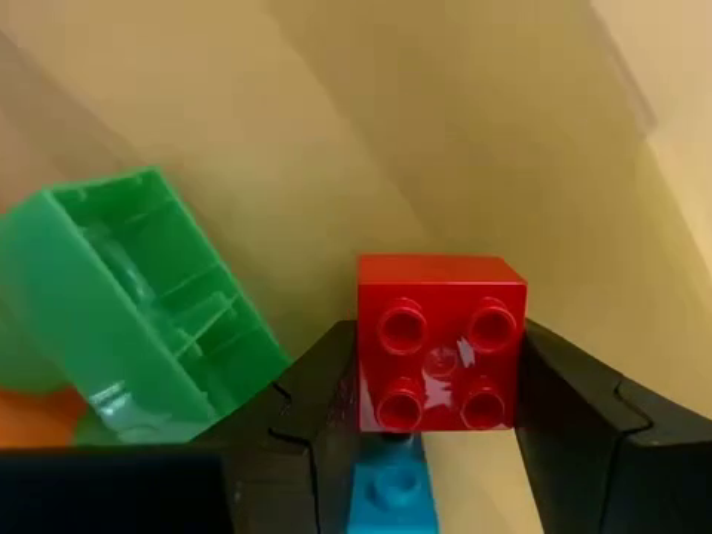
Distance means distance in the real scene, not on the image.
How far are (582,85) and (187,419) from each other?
0.342 ft

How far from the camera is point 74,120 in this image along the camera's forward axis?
0.348ft

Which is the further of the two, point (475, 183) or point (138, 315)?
point (475, 183)

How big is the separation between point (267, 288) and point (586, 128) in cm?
8.2

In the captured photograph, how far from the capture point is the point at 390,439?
0.108 metres

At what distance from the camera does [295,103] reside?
0.105m

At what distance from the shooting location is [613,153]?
0.349 feet

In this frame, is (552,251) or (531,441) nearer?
(531,441)

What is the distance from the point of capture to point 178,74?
10.4 cm

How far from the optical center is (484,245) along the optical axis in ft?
0.367

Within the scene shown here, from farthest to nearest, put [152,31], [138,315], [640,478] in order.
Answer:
[152,31] → [138,315] → [640,478]

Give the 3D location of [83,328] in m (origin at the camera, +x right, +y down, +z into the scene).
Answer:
(-0.043, 0.010, 0.081)

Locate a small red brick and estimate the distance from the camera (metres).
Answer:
(441, 364), 0.093 metres

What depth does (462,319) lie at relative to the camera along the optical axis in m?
0.091

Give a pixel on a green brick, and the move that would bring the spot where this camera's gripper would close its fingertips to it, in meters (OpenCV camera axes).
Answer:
(117, 318), offset (-0.058, -0.010, -0.028)

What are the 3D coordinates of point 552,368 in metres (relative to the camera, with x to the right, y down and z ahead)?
(0.033, 0.017, 0.079)

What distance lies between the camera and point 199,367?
0.291 feet

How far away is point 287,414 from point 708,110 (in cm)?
11.1
